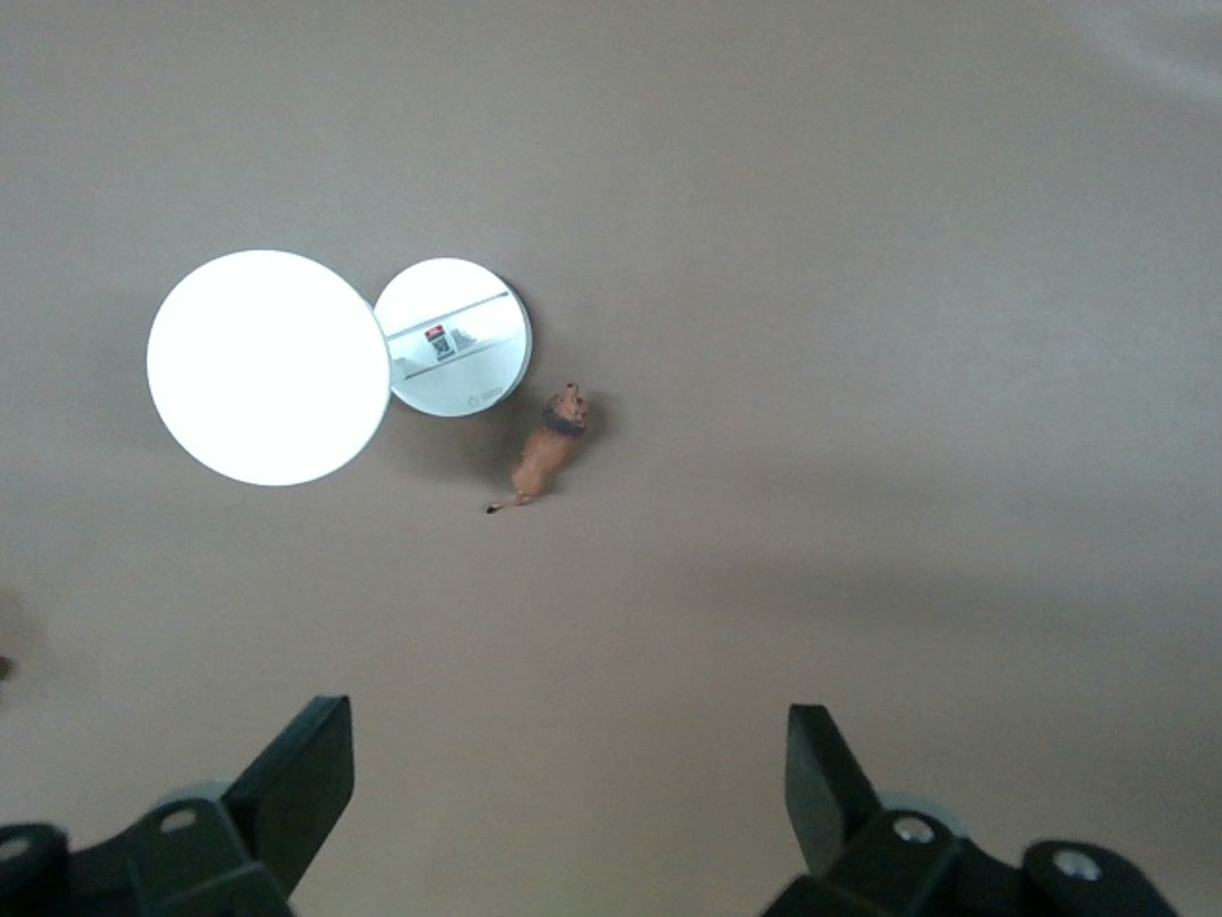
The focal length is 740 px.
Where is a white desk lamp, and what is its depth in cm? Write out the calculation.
Pixel: (277, 367)
Endpoints: (338, 277), (338, 467)
Apparent size = 467 - 277 = 190 px
True size ≈ 9.5 cm
Depth = focal length * true size / apparent size = 740 * 9.5 / 190 = 37.0 cm
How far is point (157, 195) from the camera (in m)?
0.572
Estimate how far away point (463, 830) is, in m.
0.647
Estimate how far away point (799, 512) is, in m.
0.606
